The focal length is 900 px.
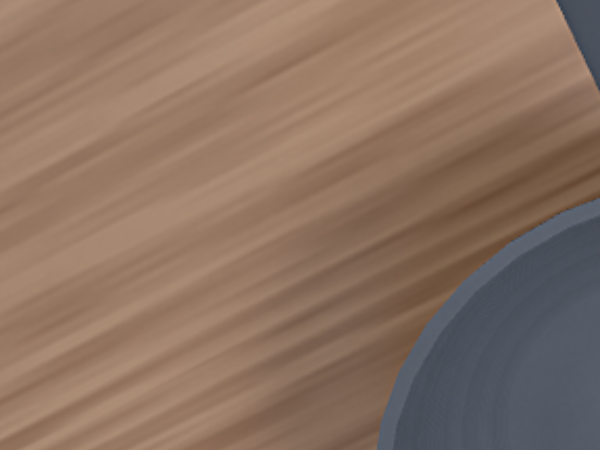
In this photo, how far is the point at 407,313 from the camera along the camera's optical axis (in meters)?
0.19

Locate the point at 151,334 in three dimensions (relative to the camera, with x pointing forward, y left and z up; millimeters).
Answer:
(201, 31, -23)

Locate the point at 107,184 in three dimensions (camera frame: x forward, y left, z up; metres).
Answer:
(0.191, 0.039, 0.009)

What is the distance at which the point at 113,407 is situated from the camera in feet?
0.68

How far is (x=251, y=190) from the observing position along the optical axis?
0.619 ft

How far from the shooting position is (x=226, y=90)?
0.599 ft

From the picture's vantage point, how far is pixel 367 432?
0.20m

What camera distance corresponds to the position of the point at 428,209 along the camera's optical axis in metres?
0.19

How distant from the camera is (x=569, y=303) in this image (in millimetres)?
184

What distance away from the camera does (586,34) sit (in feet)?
0.57

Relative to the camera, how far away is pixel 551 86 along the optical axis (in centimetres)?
17.5

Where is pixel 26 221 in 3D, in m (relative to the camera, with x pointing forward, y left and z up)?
(0.196, 0.056, 0.001)
